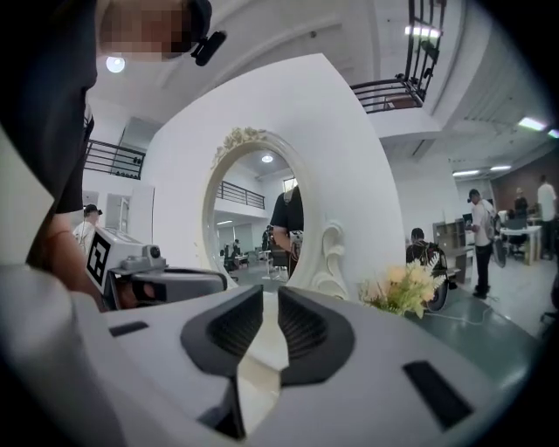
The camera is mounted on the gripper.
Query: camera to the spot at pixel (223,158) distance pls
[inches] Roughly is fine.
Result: 20in.
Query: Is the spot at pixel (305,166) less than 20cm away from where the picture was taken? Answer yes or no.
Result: No.
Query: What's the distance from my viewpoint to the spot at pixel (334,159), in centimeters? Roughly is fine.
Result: 34cm.
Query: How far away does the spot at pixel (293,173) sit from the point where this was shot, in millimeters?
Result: 380mm.
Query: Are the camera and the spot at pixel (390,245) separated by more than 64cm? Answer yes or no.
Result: No.
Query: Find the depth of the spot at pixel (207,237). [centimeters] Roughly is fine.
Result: 56cm.
